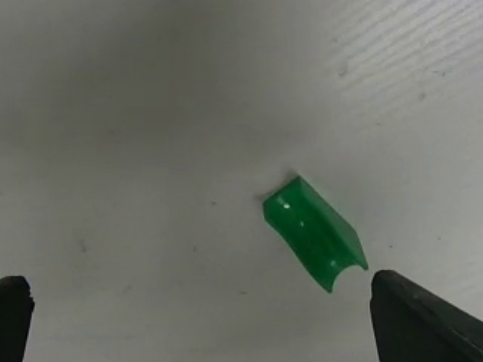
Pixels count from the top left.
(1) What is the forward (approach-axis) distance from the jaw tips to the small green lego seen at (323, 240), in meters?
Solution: 0.032 meters along the approach axis.
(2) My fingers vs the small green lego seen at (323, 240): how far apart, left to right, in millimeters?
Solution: Roughly 38 millimeters to the right.
